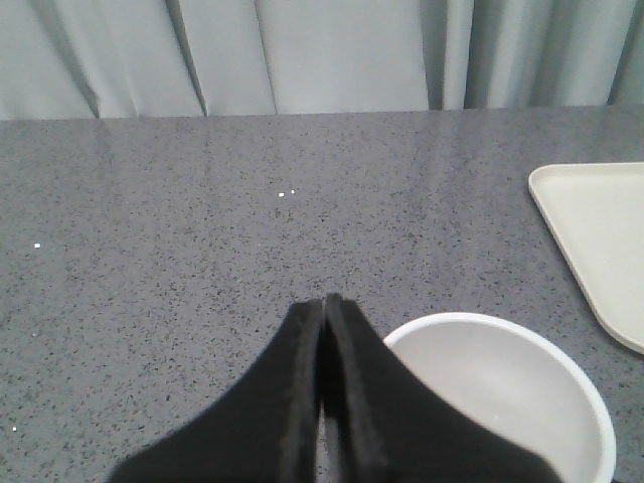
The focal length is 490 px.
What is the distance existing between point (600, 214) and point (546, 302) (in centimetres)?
12.2

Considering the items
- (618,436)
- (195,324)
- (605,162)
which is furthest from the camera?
(605,162)

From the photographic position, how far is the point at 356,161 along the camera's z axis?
1.678ft

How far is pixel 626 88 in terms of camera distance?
61.4 cm

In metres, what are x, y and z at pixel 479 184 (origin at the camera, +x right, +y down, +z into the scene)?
(0.148, -0.033, 0.468)

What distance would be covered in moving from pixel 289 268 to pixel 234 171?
161 millimetres

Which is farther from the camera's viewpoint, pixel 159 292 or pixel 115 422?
pixel 159 292

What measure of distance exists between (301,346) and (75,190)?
0.465 metres

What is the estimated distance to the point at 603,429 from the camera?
0.609 ft

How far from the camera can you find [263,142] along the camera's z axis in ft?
1.816

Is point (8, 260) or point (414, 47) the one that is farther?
point (414, 47)

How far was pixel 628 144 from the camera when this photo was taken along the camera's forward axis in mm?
514

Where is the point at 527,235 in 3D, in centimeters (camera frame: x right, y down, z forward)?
(16.7, 1.4, 40.6)

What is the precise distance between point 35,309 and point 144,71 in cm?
31.6

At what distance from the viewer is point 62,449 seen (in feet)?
0.911

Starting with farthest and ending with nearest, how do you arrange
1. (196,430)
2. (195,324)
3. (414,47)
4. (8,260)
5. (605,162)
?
(414,47) > (605,162) > (8,260) > (195,324) > (196,430)

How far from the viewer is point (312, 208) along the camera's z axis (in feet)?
1.474

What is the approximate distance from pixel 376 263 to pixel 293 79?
11.73 inches

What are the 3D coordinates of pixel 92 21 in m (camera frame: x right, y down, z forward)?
(-0.253, -0.216, 0.544)

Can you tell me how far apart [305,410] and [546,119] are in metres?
0.573

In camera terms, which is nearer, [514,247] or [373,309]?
[373,309]

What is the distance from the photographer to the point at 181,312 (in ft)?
1.165

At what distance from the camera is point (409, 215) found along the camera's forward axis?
17.07 inches
